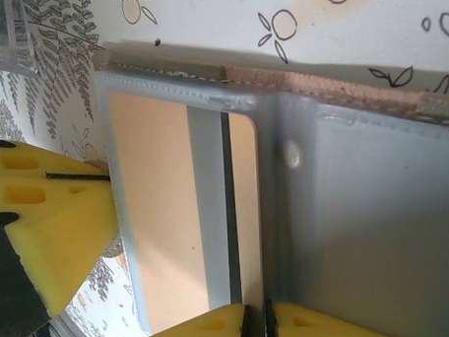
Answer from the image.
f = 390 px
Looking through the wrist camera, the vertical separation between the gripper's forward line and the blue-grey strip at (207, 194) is 2.8 cm up.
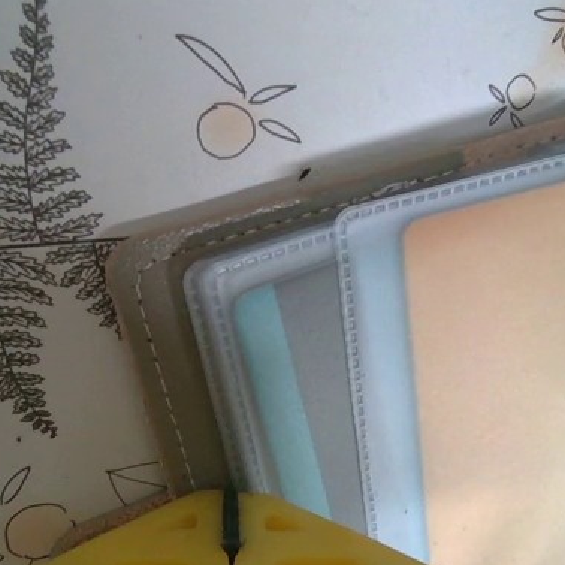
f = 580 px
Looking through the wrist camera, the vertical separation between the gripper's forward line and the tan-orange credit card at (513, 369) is 2.0 cm up.
